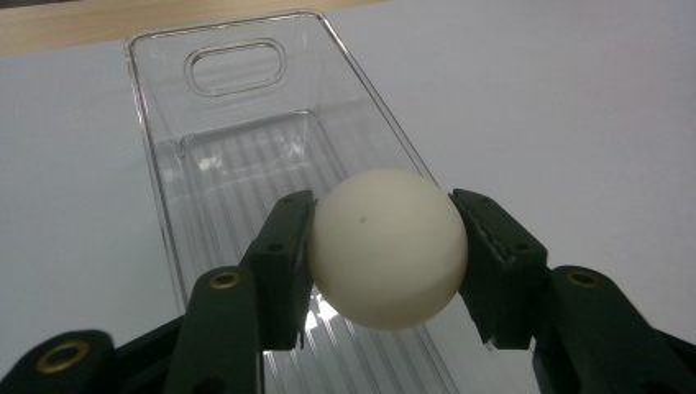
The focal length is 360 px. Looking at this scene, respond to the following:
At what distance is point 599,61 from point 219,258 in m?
0.360

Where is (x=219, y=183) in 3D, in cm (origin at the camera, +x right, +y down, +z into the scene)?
(-7.8, -0.9, 21.5)

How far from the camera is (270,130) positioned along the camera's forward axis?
9.42 inches

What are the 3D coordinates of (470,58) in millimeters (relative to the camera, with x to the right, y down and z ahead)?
(104, -119, 303)

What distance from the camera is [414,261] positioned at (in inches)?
2.77

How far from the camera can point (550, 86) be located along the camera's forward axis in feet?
0.969

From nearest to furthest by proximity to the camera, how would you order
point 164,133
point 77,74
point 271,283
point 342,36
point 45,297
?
point 271,283 < point 45,297 < point 164,133 < point 77,74 < point 342,36

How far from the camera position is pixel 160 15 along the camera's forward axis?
31.2 centimetres

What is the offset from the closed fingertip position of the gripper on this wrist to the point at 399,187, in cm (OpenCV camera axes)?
(0.1, -0.9, -4.0)

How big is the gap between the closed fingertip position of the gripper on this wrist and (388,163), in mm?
127

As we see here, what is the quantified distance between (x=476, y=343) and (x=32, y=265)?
23.1cm

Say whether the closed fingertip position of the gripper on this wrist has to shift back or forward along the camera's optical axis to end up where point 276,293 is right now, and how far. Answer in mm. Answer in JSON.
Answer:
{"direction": "back", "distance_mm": 35}

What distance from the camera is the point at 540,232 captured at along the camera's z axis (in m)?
0.221

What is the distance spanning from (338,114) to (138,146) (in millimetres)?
132

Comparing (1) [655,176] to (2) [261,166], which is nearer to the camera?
(2) [261,166]

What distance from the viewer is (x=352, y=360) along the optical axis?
0.172 meters

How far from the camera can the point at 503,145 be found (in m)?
0.255

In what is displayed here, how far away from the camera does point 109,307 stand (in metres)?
0.173

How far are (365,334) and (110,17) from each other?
338 millimetres

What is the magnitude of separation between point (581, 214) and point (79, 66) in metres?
0.360

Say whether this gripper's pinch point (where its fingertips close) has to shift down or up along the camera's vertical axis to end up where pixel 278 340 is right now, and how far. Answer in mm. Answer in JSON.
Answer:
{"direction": "down", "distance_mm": 24}

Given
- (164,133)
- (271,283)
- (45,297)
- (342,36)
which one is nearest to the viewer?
(271,283)

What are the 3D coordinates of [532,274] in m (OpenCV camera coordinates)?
(0.033, 0.014, 0.063)

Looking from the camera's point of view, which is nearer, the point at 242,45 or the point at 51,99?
the point at 242,45

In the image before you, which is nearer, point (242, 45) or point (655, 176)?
point (242, 45)

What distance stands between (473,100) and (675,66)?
217 mm

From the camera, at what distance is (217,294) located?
0.220 ft
